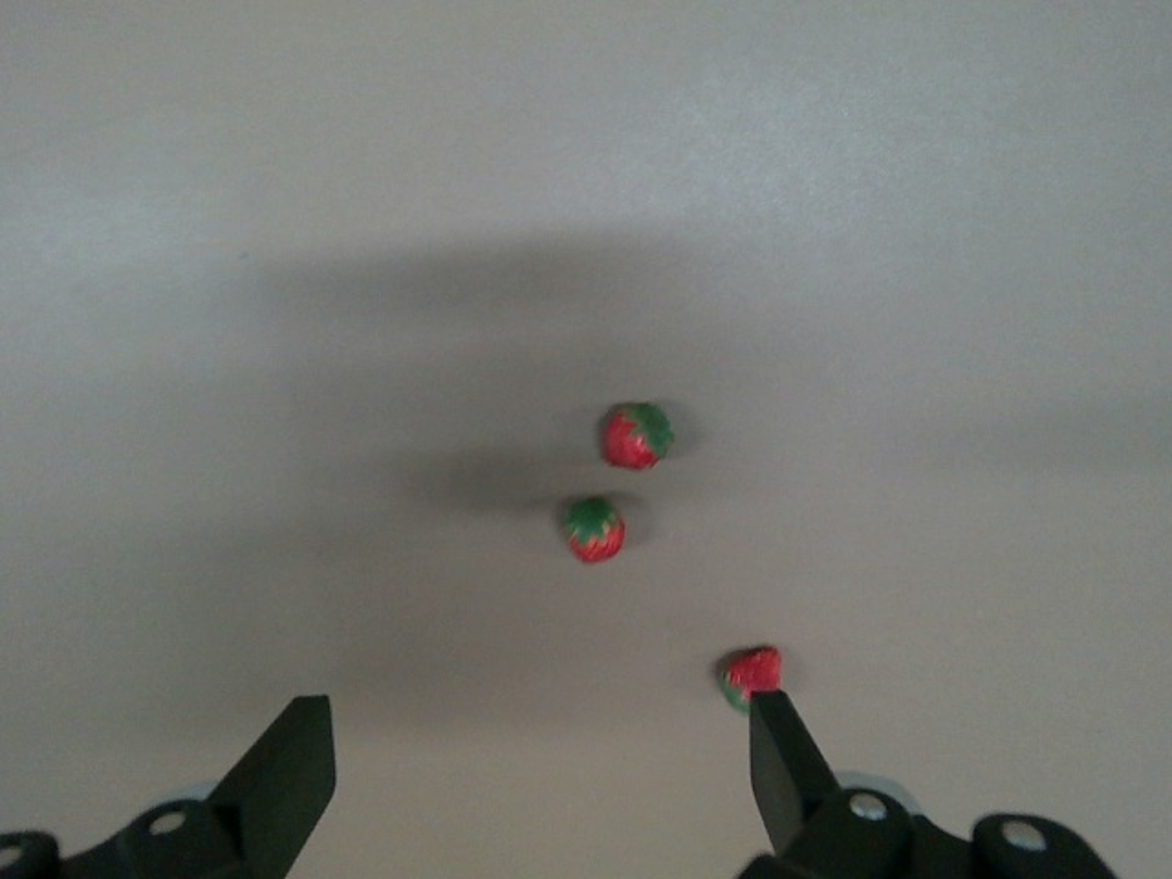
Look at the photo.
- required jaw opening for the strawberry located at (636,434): 35 millimeters
